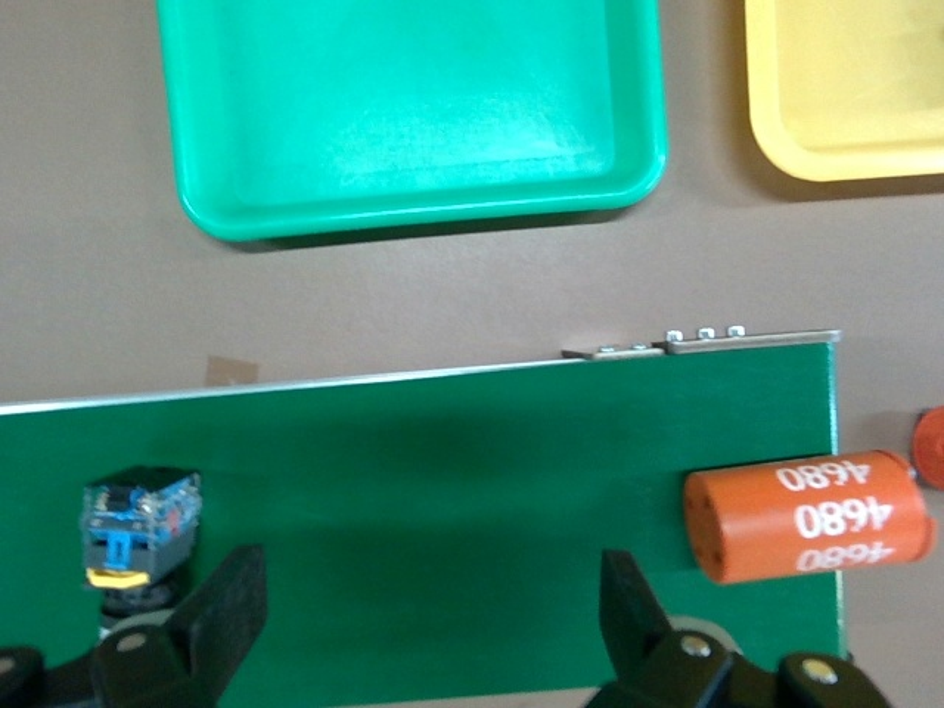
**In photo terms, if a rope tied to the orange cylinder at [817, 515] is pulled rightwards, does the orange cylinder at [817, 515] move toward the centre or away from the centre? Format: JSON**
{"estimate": "away from the centre"}

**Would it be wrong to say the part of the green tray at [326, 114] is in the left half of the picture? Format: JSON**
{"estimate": "no"}

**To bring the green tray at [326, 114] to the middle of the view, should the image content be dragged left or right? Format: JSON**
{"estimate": "right"}

